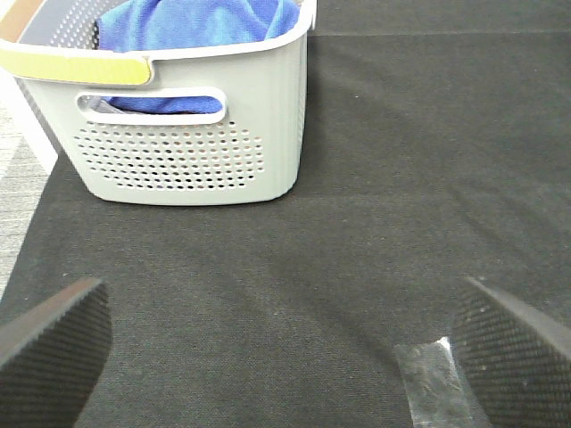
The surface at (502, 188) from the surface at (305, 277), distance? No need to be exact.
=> 9 inches
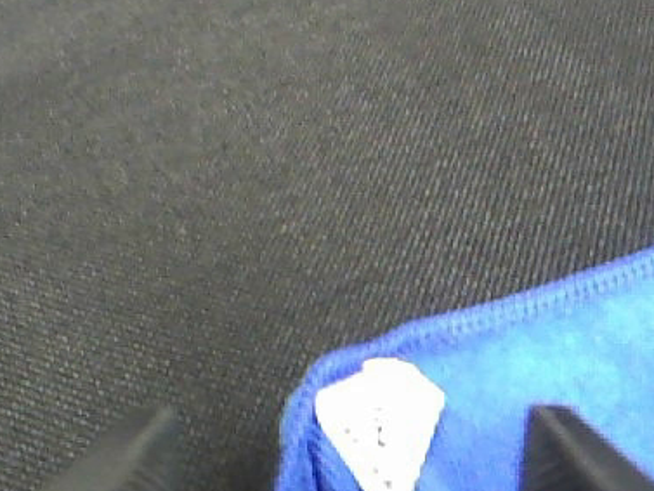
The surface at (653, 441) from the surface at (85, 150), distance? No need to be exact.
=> 7 inches
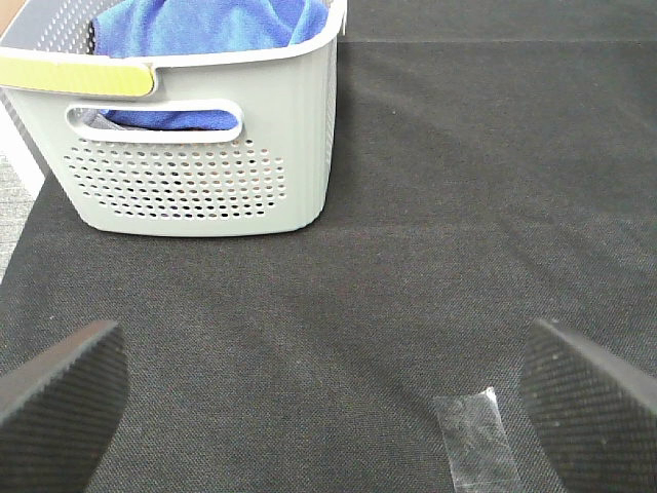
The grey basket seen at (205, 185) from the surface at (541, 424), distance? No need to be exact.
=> 14 inches
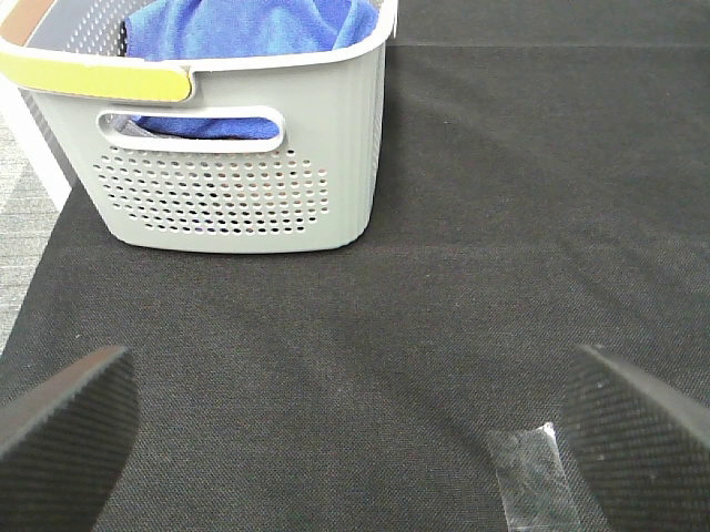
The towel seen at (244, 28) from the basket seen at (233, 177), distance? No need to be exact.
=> 8 inches
